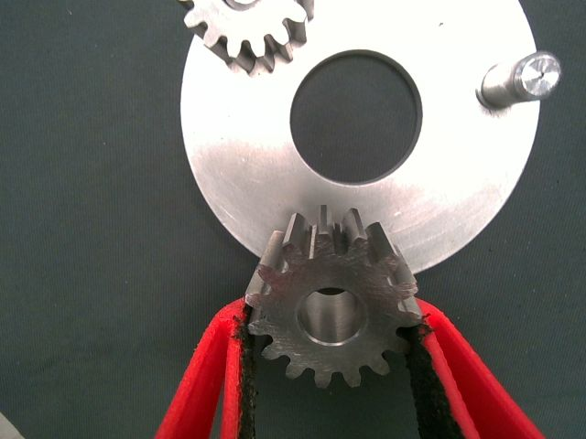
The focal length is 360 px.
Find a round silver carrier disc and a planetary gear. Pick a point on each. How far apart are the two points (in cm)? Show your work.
Round silver carrier disc: at (436, 201), depth ≈ 14.2 cm
Planetary gear: at (328, 283), depth ≈ 7.9 cm
Difference across the image ≈ 5.4 cm
Depth difference = 14.2 - 7.9 = 6.3 cm
Distance = sqrt(difference across the image^2 + depth difference^2) = sqrt(5.4^2 + 6.3^2) = 8.3 cm
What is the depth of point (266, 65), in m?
0.129
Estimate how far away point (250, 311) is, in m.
0.086
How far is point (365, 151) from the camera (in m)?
0.145
